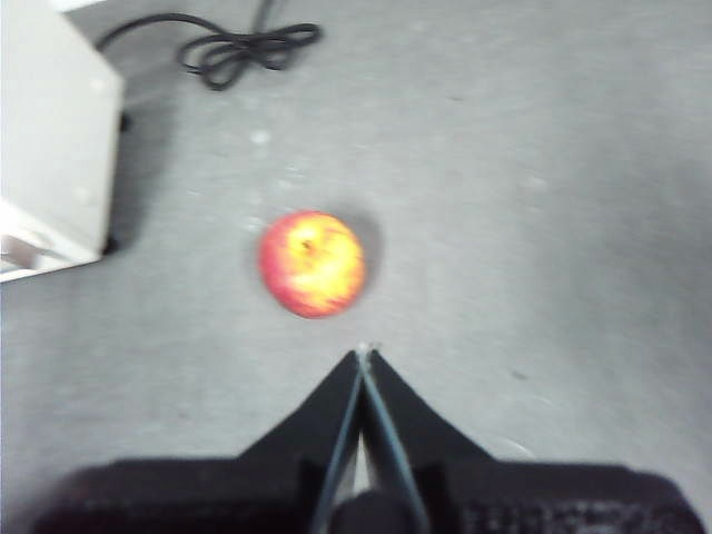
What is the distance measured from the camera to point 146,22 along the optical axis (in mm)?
499

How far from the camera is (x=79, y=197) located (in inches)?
15.95

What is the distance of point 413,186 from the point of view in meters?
0.416

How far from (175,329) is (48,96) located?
0.206 metres

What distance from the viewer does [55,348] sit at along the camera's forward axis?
0.428 m

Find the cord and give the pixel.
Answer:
[228,50]

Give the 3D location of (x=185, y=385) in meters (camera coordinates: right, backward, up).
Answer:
(-0.139, -0.388, -0.093)

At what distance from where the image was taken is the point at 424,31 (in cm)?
48.4

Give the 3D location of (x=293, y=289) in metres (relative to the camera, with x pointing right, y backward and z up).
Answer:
(-0.049, -0.339, -0.017)

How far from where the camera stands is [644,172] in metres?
0.375

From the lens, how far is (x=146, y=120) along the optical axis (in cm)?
51.8

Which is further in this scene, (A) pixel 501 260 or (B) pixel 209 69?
(B) pixel 209 69

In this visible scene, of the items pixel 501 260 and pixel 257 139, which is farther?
pixel 257 139

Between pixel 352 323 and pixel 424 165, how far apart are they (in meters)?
0.148

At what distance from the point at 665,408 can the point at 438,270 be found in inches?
6.67

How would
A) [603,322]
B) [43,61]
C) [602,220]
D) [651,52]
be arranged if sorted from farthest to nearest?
[651,52], [43,61], [602,220], [603,322]

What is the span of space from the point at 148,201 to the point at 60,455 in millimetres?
225

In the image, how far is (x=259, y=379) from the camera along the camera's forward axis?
14.85 inches

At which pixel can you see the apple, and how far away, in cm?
(313, 264), 33.8 cm
